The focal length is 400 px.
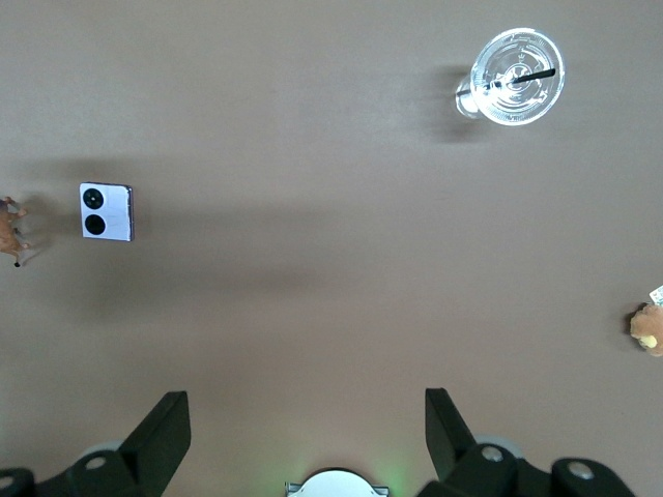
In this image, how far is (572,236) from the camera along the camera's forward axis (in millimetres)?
599

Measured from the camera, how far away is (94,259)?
0.639m

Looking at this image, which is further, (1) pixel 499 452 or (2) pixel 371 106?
(2) pixel 371 106

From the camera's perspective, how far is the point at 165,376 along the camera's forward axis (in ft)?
2.242

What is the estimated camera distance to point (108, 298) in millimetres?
654

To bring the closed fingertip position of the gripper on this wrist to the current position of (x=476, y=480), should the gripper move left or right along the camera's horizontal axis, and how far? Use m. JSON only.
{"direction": "right", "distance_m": 0.044}

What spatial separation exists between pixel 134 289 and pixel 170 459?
583 mm

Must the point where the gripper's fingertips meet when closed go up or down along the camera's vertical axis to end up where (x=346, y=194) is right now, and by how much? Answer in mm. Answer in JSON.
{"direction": "up", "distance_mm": 143}

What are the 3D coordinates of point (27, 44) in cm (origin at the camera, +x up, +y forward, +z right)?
(29.4, 56.7, -43.7)

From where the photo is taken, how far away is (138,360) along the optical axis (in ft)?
2.226

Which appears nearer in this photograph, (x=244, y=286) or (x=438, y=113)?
(x=438, y=113)

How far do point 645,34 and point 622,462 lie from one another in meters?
0.676

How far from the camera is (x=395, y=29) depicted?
1.784 feet

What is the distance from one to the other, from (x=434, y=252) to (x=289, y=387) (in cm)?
33.1

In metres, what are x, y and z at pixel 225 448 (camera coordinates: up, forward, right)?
(-0.356, 0.713, -0.194)

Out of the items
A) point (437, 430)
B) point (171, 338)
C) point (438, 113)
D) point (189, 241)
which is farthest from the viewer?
point (171, 338)

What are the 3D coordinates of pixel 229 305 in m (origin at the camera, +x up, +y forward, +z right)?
(-0.090, 0.648, -0.169)

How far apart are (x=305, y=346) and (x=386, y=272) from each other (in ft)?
0.597

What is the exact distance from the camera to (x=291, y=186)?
1.966 feet

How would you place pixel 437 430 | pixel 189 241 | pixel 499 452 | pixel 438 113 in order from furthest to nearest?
1. pixel 189 241
2. pixel 438 113
3. pixel 437 430
4. pixel 499 452

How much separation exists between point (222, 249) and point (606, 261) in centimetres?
59.1

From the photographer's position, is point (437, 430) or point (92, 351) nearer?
point (437, 430)

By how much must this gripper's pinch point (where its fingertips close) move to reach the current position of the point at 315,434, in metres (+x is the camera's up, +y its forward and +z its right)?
(-0.262, 0.533, -0.022)

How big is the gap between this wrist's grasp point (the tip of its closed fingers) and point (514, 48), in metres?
0.422

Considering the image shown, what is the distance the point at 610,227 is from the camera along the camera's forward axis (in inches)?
23.35

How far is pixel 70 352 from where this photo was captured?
2.231ft

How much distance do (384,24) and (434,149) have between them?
18.3 centimetres
